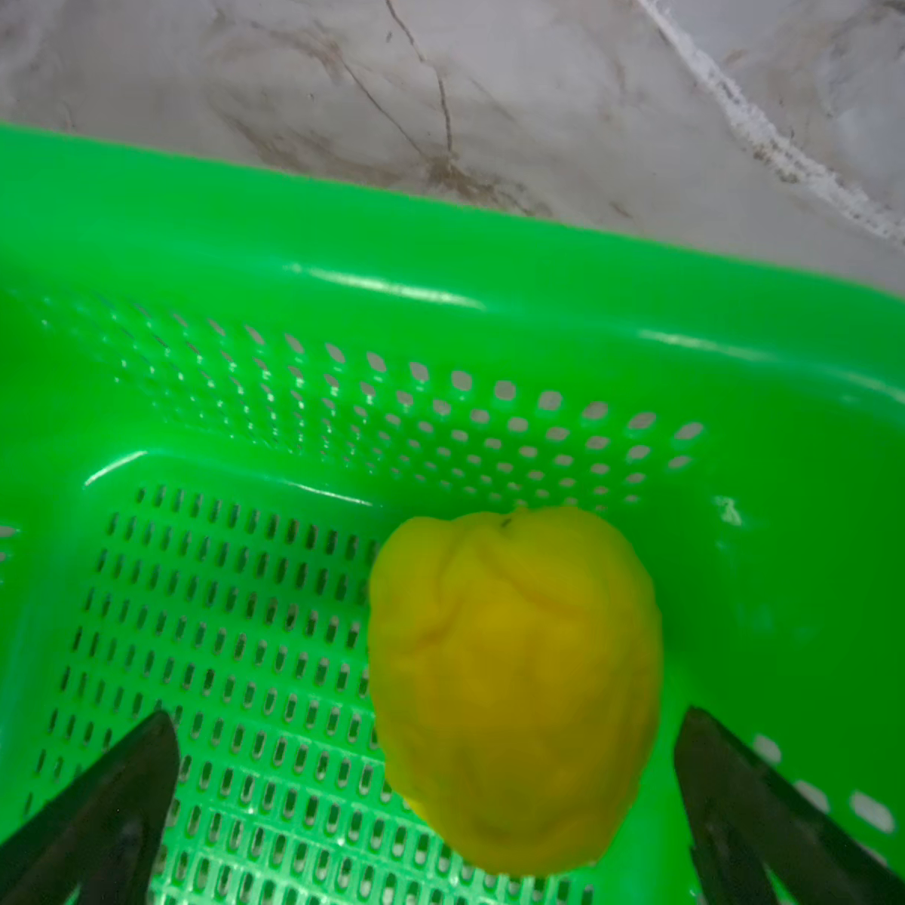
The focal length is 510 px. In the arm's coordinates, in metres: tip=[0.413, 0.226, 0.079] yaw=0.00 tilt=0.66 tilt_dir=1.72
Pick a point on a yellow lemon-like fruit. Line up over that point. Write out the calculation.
Yellow lemon-like fruit: pixel (514, 688)
Where the gripper would land: (422, 736)
Error right in the image ≈ 0.017 m
Error up in the image ≈ 0.010 m
Image right, in the arm's axes = (cos(yaw), sin(yaw)) = (cos(0.00), sin(0.00)) = (1.000, 0.000)
Image up, in the arm's axes = (-sin(yaw), cos(yaw)) = (0.000, 1.000)
Move = error right · image right + error up · image up = 0.017 · (1.000, 0.000) + 0.010 · (0.000, 1.000) = (0.017, 0.010) m
Target = tip + move = (0.413, 0.226) + (0.017, 0.010) = (0.430, 0.236) m
Length of the move = √(0.017² + 0.010²) = 0.01972 m
Already lined up (within 0.02 m)? 0.01972 < 0.02, so yes
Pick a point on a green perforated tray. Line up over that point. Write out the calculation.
Green perforated tray: pixel (498, 259)
Where the gripper would land: (422, 736)
Error right in the image ≈ 0.015 m
Error up in the image ≈ 0.069 m
Image right, in the arm's axes = (cos(yaw), sin(yaw)) = (cos(0.00), sin(0.00)) = (1.000, 0.000)
Image up, in the arm's axes = (-sin(yaw), cos(yaw)) = (0.000, 1.000)
Move = error right · image right + error up · image up = 0.015 · (1.000, 0.000) + 0.069 · (0.000, 1.000) = (0.015, 0.069) m
Target = tip + move = (0.413, 0.226) + (0.015, 0.069) = (0.428, 0.295) m
Length of the move = √(0.015² + 0.069²) = 0.071 m
Already lined up (within 0.02 m)? 0.071 ≥ 0.02, so no
